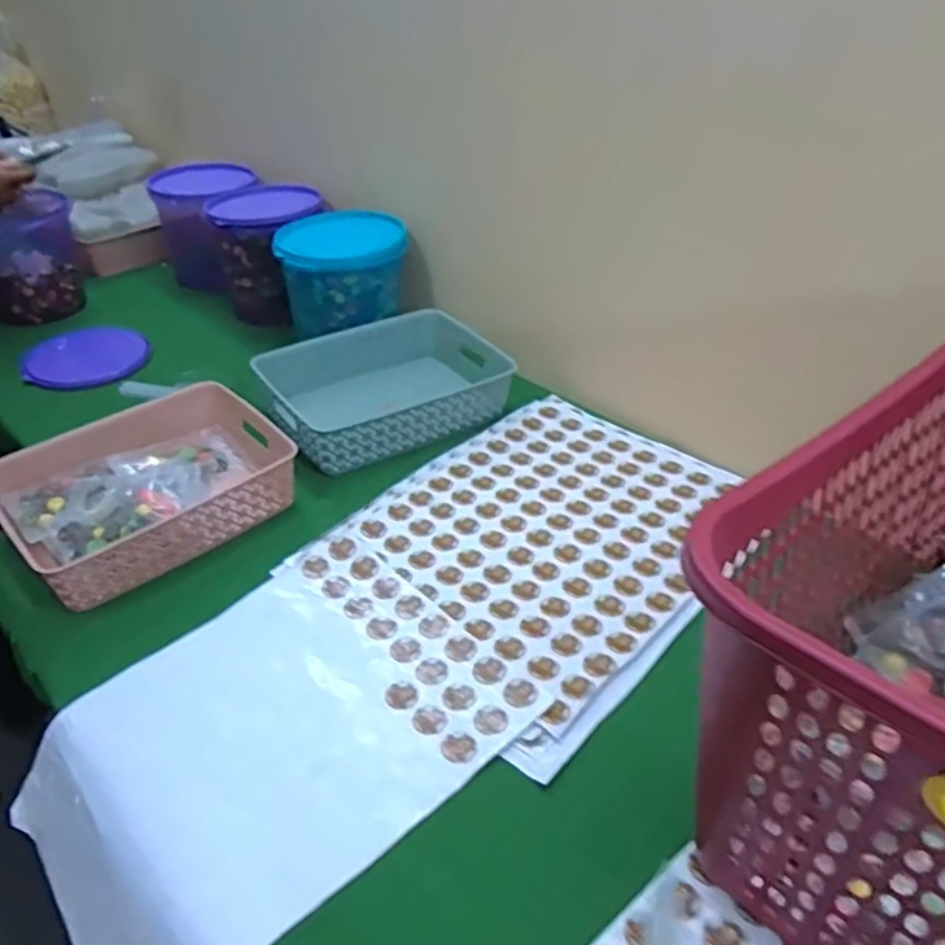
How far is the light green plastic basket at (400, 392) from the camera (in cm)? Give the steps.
Opposite edges: (277, 423), (499, 348)
Physical size ≈ 33.6 cm
Size in pixels = √((499 − 277)² + (423 − 348)²) = 234 px
Focal length ≈ 760 px
Distance = focal length × physical size / size in pixels = 760 × 33.6 / 234 = 109.1 cm
